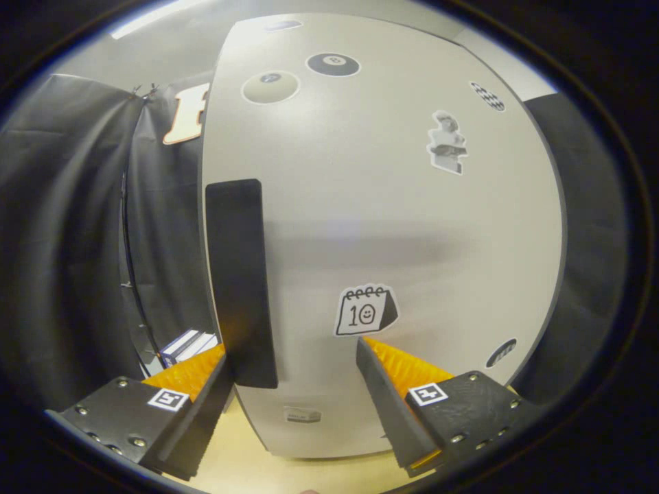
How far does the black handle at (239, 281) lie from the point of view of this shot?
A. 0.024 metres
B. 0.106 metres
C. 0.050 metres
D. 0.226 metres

B

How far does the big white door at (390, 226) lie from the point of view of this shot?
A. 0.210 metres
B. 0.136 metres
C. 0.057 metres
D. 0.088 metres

B

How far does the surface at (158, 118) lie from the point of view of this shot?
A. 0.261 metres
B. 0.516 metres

B

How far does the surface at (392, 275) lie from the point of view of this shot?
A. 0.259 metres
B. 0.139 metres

B

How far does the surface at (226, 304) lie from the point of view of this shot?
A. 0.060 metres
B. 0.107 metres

B

